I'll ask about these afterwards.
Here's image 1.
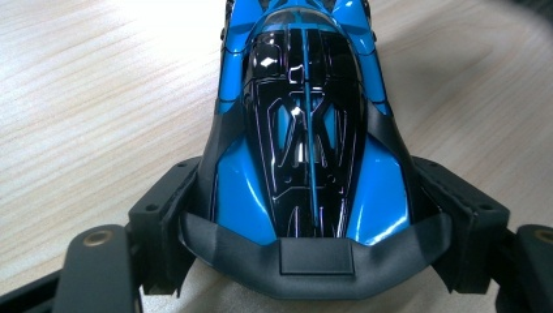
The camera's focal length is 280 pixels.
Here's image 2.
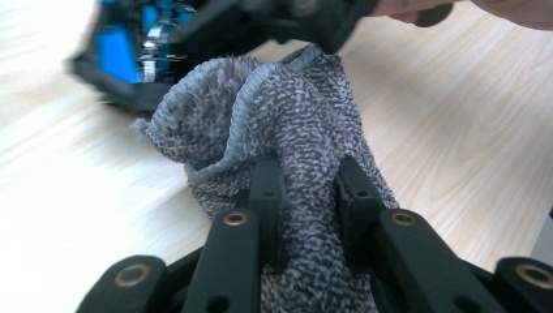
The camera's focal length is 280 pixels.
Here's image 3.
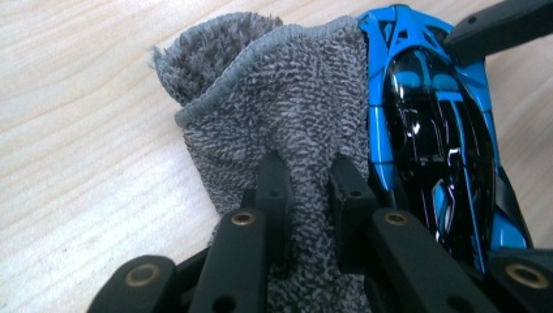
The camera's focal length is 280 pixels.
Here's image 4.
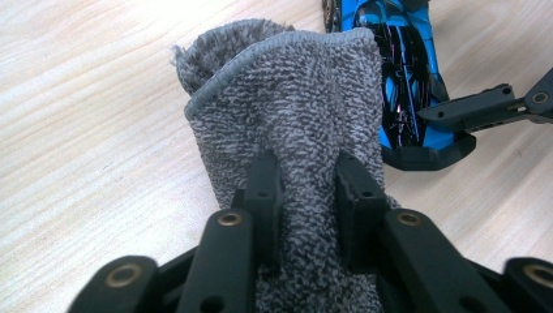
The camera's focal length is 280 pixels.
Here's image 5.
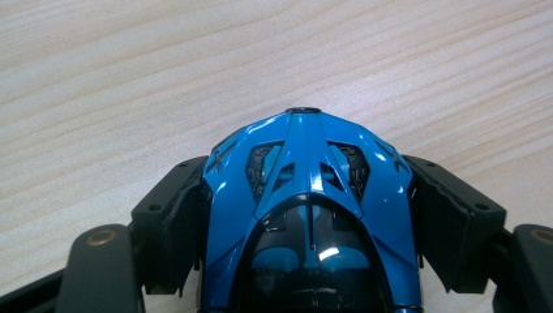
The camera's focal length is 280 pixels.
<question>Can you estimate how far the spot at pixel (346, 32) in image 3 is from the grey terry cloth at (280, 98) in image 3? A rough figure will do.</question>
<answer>3 centimetres.</answer>
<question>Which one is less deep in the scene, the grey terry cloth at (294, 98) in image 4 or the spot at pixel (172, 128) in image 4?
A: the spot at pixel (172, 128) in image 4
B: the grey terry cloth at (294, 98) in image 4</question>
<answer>B</answer>
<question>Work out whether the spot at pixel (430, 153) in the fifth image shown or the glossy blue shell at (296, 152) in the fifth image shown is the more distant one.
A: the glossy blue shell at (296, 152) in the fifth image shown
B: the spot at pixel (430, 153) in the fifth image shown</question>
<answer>B</answer>
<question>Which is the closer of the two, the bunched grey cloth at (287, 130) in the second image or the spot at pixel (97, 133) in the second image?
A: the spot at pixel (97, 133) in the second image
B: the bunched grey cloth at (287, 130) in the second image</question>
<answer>B</answer>
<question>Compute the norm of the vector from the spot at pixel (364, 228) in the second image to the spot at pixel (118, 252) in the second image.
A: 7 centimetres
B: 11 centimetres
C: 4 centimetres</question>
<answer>B</answer>
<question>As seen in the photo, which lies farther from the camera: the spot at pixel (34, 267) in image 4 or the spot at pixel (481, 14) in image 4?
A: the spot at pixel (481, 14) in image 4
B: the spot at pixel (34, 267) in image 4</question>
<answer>A</answer>
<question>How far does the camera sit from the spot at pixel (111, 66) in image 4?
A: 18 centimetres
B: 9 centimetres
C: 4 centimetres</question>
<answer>A</answer>
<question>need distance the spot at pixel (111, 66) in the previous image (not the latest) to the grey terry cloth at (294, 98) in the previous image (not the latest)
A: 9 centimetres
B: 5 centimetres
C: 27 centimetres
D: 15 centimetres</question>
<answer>D</answer>
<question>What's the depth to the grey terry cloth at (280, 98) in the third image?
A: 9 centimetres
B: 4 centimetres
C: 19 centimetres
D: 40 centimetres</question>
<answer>A</answer>
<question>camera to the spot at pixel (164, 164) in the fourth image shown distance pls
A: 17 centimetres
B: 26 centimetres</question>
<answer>A</answer>
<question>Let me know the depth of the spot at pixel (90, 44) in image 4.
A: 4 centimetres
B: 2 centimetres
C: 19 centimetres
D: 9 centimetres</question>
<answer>C</answer>
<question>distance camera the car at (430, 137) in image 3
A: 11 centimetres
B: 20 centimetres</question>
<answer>A</answer>
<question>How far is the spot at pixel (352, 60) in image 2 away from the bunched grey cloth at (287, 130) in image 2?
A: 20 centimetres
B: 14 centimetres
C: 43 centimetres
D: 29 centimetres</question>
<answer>B</answer>
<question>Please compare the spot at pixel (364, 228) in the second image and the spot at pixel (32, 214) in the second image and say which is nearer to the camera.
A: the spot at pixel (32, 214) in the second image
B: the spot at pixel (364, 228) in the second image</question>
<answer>B</answer>
